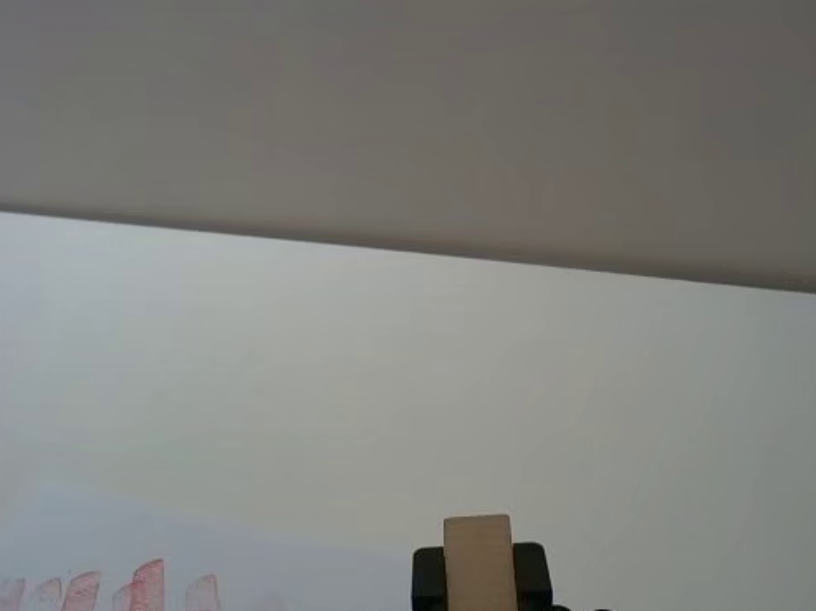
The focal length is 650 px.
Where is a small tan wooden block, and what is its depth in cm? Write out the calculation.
Position in the image: (480, 562)
Endpoints: (448, 609), (516, 606)
Size in the image = sqrt((516 - 448)**2 + (609 - 606)**2) = 68 px
Physical size ~ 1.6 cm
Depth = focal length * physical size / size in the image = 650 * 1.6 / 68 = 15.3 cm
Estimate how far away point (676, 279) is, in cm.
35.8
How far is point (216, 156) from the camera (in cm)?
37.4
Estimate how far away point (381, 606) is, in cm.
24.2
